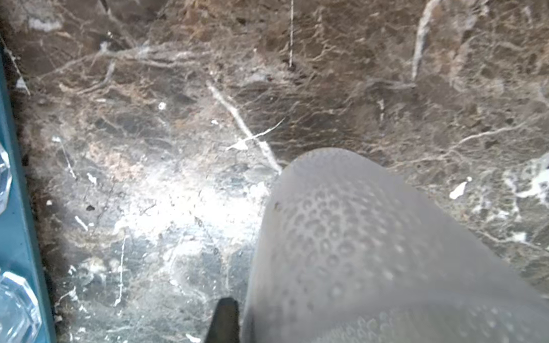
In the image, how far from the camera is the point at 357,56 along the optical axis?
0.172 metres

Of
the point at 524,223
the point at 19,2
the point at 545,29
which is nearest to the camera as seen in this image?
the point at 19,2

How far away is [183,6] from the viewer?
0.156 metres

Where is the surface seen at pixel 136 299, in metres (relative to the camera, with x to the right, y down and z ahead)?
(-0.086, 0.072, 0.216)

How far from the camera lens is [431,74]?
178 mm

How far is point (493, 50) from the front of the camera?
0.176 metres

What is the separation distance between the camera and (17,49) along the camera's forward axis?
0.157m

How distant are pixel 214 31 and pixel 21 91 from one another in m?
0.106

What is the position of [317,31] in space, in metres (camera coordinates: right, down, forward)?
(0.021, -0.067, 0.166)

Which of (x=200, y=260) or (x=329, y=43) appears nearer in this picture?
(x=329, y=43)

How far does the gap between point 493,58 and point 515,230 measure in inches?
3.83

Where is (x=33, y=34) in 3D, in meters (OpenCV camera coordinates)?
(-0.122, -0.064, 0.155)

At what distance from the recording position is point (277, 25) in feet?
0.535

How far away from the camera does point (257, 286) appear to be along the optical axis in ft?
0.320

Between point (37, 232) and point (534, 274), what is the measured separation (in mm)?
297

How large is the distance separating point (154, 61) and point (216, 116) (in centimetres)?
4.1

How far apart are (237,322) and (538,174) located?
0.648 ft

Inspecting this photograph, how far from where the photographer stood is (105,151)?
0.180 m

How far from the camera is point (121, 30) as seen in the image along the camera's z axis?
0.517ft

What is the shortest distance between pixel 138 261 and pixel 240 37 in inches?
5.38

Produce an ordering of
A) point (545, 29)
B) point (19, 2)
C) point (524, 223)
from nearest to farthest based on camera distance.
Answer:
1. point (19, 2)
2. point (545, 29)
3. point (524, 223)
